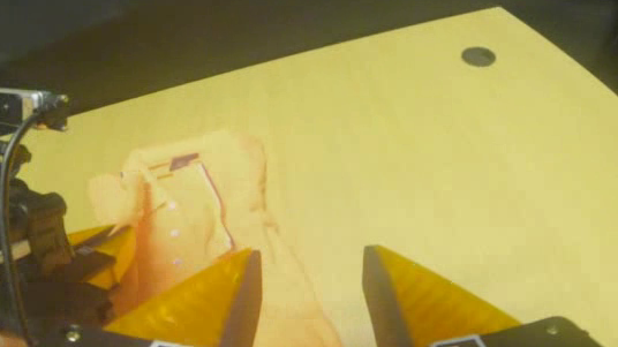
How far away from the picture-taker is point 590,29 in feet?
1.631

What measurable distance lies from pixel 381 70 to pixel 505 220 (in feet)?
1.078

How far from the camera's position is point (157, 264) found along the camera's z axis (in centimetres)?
35.9

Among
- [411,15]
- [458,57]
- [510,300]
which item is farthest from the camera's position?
[411,15]

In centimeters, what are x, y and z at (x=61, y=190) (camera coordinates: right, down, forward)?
(-37.7, 5.2, 48.0)

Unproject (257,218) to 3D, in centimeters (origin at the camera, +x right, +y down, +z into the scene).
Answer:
(-5.1, 5.3, 37.2)

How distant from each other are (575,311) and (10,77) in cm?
90.9

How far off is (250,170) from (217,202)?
0.064 metres

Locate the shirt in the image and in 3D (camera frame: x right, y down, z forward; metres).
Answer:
[178,205], at (-0.156, 0.049, 0.427)

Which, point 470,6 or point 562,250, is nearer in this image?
point 562,250

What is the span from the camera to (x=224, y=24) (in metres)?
0.542

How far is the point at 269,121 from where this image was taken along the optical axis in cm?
50.5

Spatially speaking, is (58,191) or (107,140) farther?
(107,140)

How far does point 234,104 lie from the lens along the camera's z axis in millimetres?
554

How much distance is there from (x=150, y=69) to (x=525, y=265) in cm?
64.2

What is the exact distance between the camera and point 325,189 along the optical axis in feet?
1.291

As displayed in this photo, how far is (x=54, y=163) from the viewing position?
21.12 inches

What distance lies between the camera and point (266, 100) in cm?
54.1
